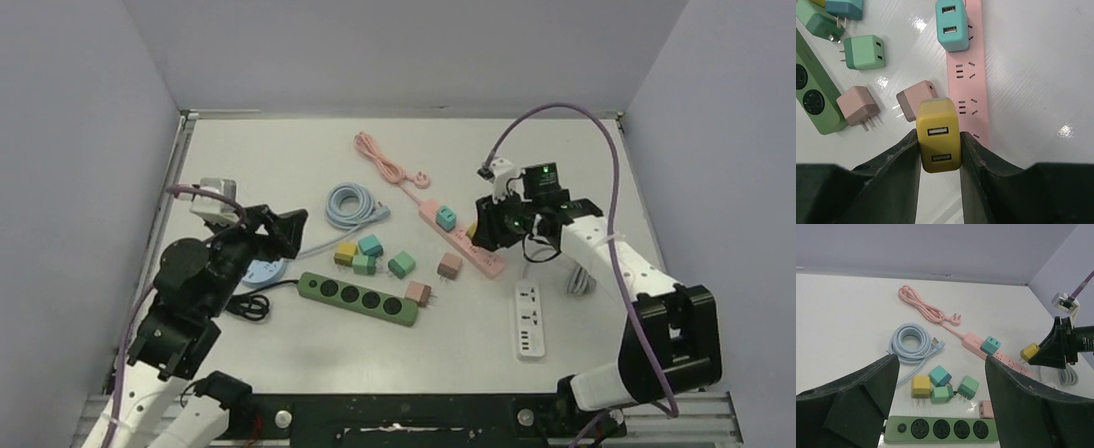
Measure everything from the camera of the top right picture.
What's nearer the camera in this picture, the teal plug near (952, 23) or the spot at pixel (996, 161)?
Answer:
The spot at pixel (996, 161)
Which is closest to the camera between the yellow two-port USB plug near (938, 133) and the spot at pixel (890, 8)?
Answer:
The yellow two-port USB plug near (938, 133)
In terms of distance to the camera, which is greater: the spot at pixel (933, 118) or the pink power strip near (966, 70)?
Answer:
The pink power strip near (966, 70)
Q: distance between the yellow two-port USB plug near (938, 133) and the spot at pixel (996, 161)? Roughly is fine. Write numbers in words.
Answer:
Four centimetres
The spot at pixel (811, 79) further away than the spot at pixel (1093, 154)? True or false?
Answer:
True
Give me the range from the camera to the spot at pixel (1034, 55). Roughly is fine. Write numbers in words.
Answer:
Twenty-two centimetres
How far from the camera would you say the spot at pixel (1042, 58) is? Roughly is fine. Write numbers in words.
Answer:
Twenty-two centimetres
